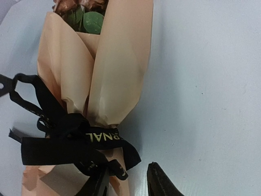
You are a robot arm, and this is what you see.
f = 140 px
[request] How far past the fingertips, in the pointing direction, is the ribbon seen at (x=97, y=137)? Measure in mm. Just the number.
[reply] 34
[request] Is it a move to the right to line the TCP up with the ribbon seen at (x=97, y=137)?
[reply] No
